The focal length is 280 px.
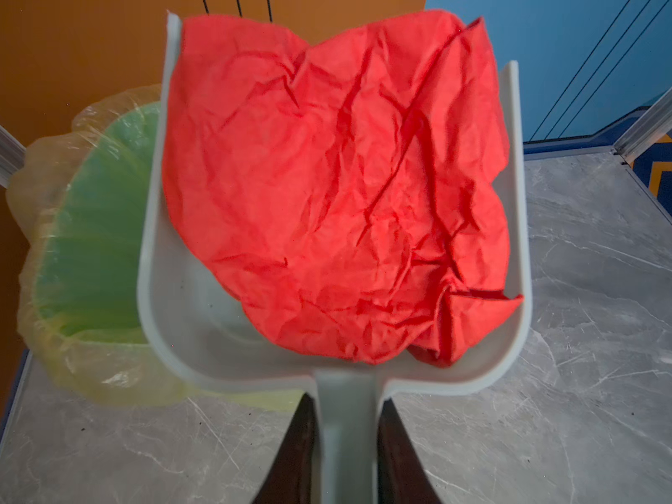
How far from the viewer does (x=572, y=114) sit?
0.57m

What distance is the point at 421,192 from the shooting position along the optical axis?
8.8 cm

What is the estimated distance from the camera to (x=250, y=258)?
0.09 metres

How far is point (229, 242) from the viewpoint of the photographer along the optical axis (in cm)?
8.4

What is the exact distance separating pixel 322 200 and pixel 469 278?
4.9 centimetres

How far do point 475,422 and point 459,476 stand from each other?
0.06m

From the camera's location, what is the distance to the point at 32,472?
35.2 cm

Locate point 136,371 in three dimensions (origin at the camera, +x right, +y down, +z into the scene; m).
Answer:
(-0.114, 0.065, 0.168)

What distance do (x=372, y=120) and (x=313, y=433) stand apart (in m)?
0.09

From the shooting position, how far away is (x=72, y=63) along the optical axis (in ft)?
1.19

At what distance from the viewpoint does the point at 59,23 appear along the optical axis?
0.33 metres

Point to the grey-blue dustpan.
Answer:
(179,314)

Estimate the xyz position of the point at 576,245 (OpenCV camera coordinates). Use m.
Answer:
(0.447, -0.012, 0.509)

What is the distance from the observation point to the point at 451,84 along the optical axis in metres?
0.08

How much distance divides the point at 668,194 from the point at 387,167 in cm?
89.3

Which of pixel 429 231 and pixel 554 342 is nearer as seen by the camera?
pixel 429 231

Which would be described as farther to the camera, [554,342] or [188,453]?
[554,342]

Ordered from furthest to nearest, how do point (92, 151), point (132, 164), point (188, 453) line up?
point (188, 453) → point (132, 164) → point (92, 151)
